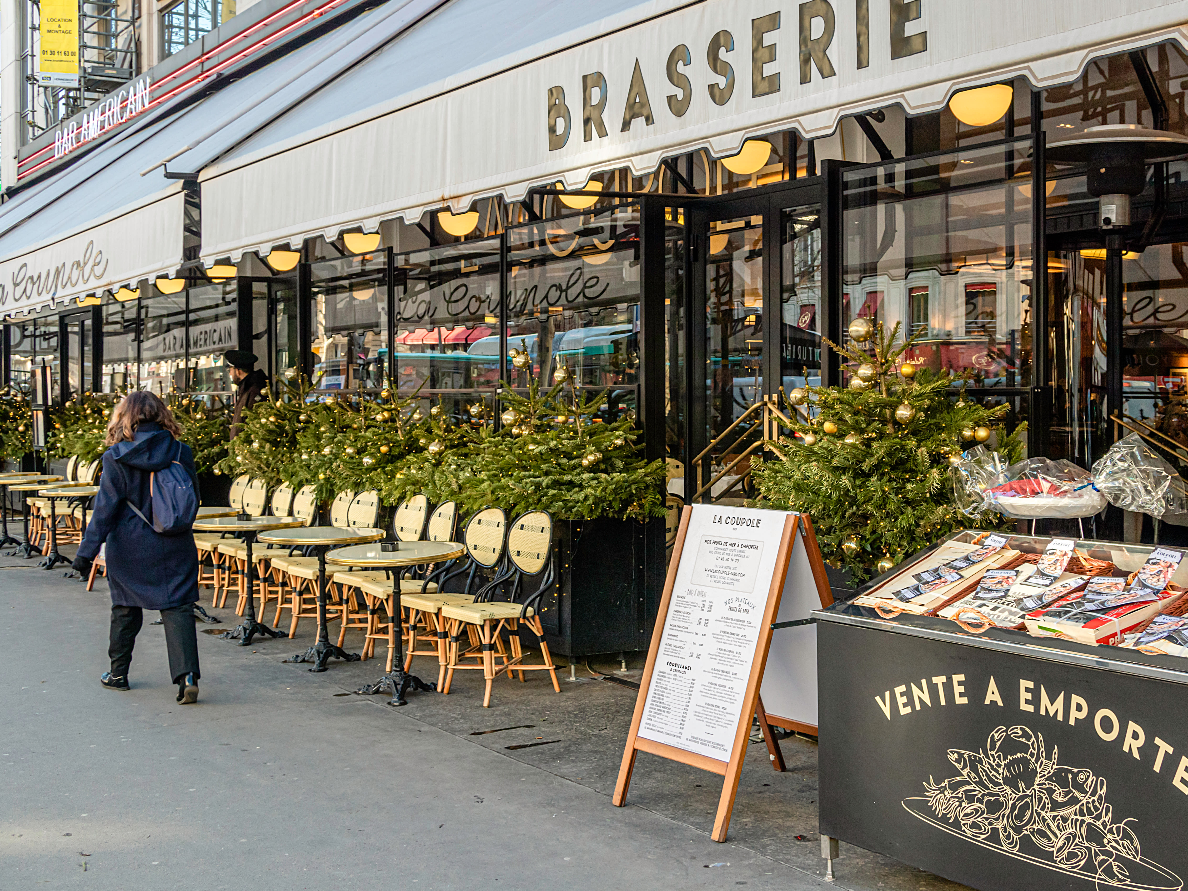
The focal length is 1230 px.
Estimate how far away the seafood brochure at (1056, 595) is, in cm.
408.6
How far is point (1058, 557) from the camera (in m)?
4.336
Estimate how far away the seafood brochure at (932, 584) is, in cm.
446.5
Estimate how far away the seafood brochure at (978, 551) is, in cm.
464.8
